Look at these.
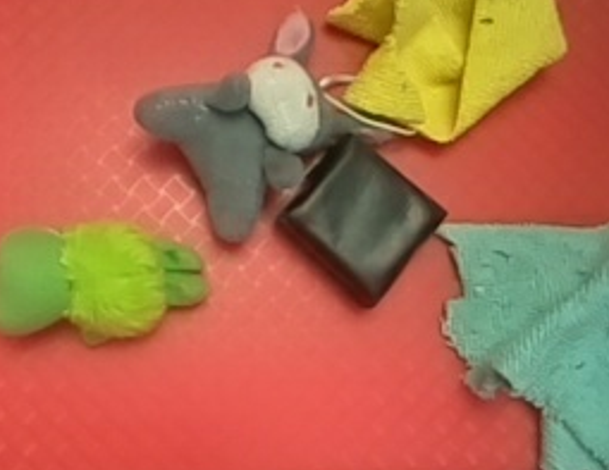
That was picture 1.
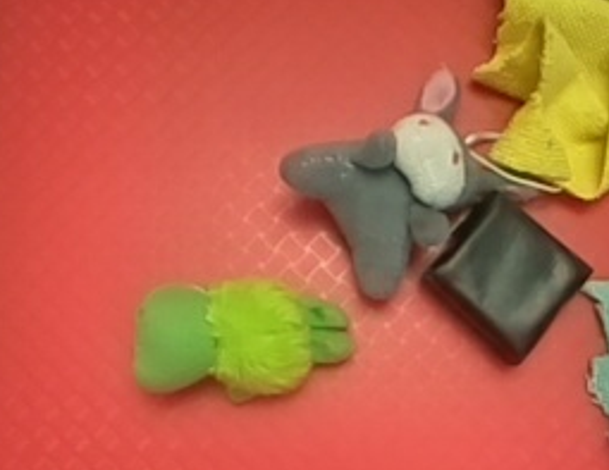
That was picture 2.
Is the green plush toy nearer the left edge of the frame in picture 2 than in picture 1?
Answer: no
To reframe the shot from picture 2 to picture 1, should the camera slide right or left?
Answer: right
